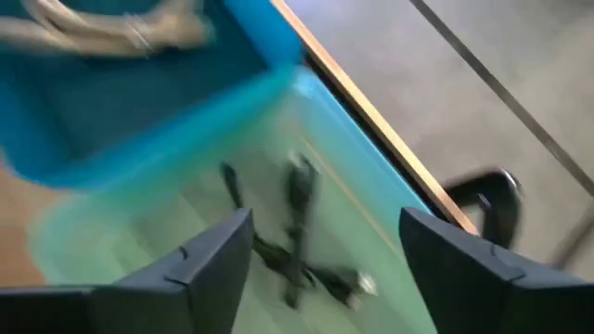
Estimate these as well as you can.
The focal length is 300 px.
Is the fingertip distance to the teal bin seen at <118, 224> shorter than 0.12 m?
Nope.
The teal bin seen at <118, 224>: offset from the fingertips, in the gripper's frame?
0.147 m to the left / 0.060 m down / 0.096 m forward.
